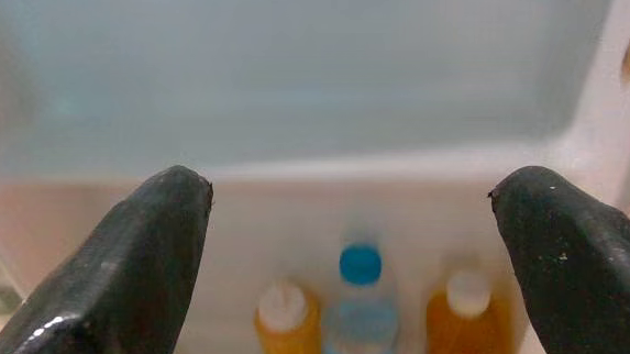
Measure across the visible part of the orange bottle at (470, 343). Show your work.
Physical size ~ 6.0 cm
Opposite edges: (427, 342), (515, 345)
Size in the image = sqrt((515 - 427)**2 + (345 - 342)**2) = 88 px
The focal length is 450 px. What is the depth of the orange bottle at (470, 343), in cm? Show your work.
Depth = focal length * physical size / size in the image = 450 * 6.0 / 88 = 30.7 cm
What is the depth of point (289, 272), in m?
0.35
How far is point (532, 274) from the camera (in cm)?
8.3
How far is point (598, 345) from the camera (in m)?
0.07
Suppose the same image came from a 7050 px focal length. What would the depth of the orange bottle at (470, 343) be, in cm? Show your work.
Depth = focal length * physical size / size in the image = 7050 * 6.0 / 88 = 480.7 cm
